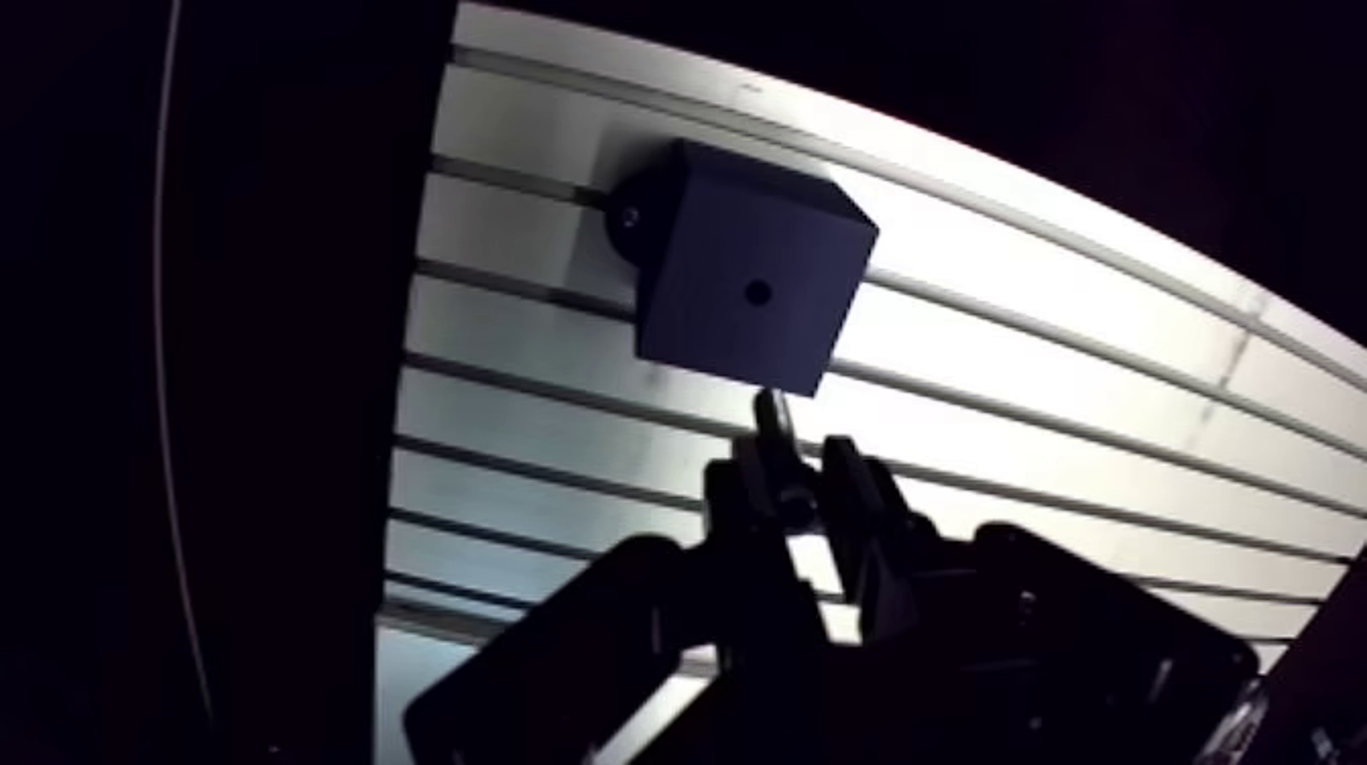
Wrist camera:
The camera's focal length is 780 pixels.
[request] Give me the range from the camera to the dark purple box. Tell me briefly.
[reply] The depth of the dark purple box is 28.1 centimeters.
